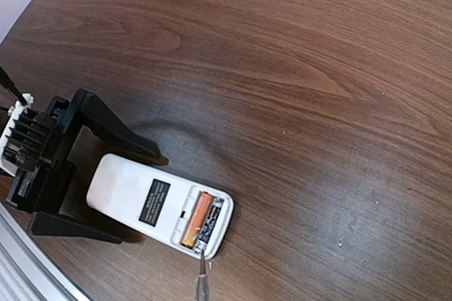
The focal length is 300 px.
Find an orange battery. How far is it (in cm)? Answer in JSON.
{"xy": [206, 200], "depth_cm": 22.9}
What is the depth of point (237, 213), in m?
0.23
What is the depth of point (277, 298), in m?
0.21
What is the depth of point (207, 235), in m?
0.22
